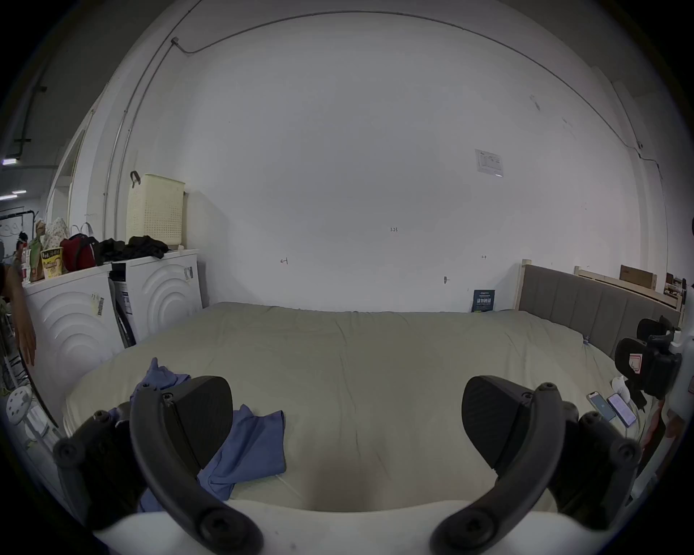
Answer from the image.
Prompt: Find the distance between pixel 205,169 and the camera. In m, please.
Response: Estimated at 1.146 m.

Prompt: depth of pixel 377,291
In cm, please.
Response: Estimated at 122.4 cm.

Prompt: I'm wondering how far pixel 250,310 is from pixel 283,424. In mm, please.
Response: Straight line: 824 mm.

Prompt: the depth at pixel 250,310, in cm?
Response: About 107.6 cm.

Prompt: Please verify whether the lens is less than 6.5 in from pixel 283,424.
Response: no

